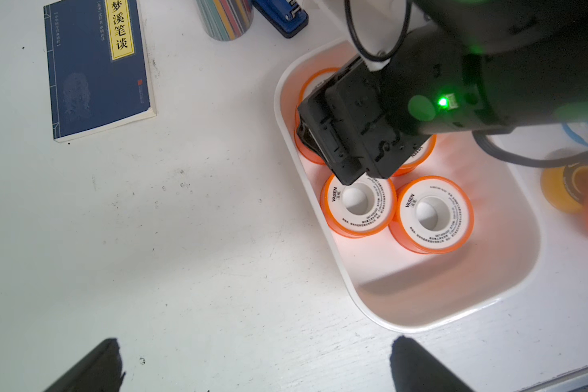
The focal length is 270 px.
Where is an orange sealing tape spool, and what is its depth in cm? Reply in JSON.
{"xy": [431, 226], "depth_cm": 27.6}
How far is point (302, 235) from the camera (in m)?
0.291
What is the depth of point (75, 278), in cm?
30.6
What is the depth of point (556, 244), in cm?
26.8
